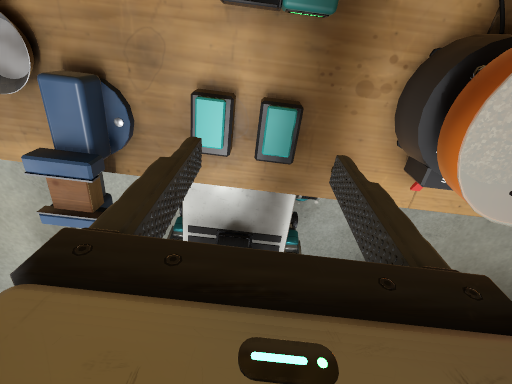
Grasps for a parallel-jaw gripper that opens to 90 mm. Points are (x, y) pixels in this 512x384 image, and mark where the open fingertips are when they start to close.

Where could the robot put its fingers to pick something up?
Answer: [[253, 129], [302, 135]]

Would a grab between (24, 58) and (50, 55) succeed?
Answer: Yes

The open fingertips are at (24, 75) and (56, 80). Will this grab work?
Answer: No

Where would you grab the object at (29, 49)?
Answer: [[13, 44], [51, 45]]

